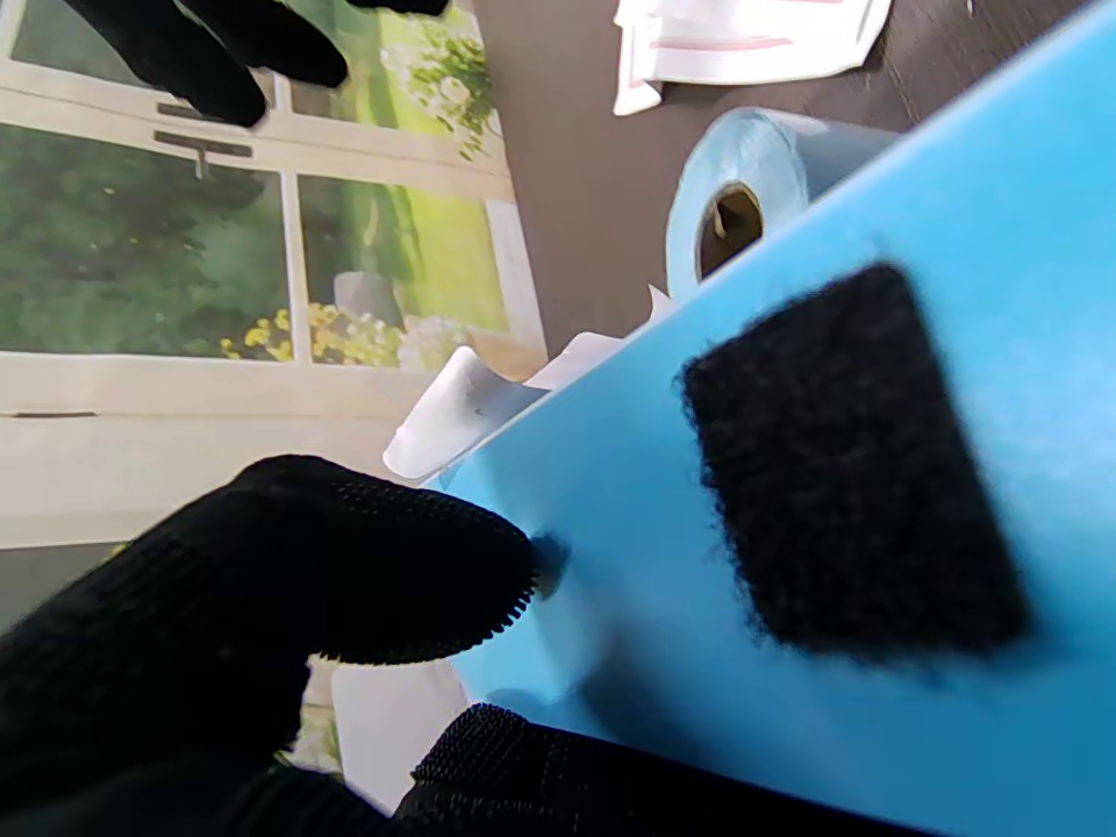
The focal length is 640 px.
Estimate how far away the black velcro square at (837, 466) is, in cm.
5.6
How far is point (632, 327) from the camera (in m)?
0.426
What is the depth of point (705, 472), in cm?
6.8
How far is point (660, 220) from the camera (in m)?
0.384
